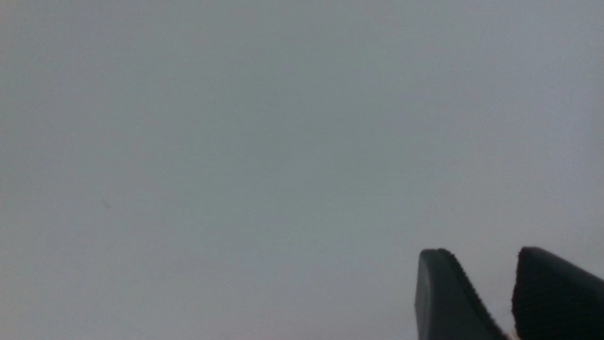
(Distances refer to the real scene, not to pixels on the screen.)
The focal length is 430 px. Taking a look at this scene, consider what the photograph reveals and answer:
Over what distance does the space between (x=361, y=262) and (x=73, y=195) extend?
0.23 meters

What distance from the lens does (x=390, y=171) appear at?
33.9 centimetres

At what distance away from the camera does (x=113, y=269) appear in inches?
13.20

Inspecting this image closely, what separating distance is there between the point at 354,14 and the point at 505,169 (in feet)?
0.56

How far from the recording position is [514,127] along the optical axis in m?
0.34

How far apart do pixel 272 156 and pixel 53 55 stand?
0.17 meters

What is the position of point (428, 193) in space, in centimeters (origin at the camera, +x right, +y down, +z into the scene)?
(9.5, 1.3, 34.6)

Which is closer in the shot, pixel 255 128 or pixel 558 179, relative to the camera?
pixel 255 128

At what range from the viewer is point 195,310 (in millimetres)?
349

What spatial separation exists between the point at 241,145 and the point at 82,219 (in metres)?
0.13

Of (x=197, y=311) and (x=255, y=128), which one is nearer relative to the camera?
(x=255, y=128)

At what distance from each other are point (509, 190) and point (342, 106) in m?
0.16

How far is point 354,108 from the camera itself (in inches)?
12.83

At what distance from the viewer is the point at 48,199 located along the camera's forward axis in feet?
1.04

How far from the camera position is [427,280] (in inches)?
3.82

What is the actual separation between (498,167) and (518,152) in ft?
0.06

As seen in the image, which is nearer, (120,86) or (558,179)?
(120,86)

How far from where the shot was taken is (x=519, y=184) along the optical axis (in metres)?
0.35

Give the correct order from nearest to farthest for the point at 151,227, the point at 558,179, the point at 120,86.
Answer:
the point at 120,86, the point at 151,227, the point at 558,179

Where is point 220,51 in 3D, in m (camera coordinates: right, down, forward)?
(-0.065, -0.091, 0.309)

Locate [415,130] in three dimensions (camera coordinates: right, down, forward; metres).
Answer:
(0.081, -0.037, 0.334)

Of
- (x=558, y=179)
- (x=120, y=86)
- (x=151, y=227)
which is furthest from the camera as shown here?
(x=558, y=179)

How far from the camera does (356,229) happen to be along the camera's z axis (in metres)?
0.35
